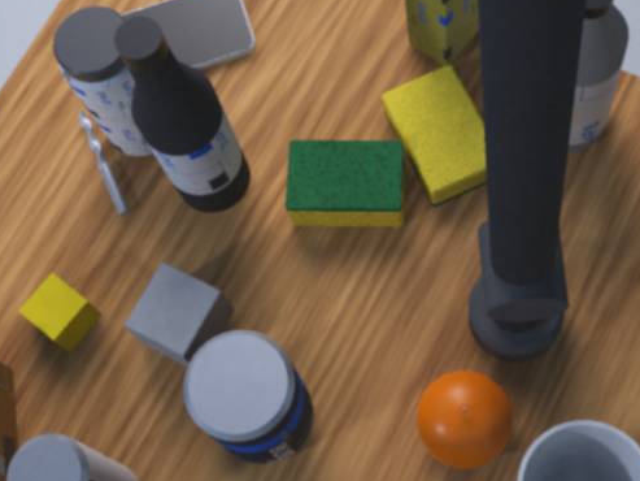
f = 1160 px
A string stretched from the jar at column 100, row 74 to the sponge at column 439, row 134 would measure 25.9 centimeters.
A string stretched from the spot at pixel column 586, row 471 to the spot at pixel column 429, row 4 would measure 36.0 centimeters.
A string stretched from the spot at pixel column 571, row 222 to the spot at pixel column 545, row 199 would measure 31.4 centimeters.
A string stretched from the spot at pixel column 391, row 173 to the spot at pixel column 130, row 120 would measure 20.2 centimeters.
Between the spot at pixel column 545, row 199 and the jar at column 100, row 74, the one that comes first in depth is the spot at pixel column 545, row 199.
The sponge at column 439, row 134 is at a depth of 88.8 centimeters.
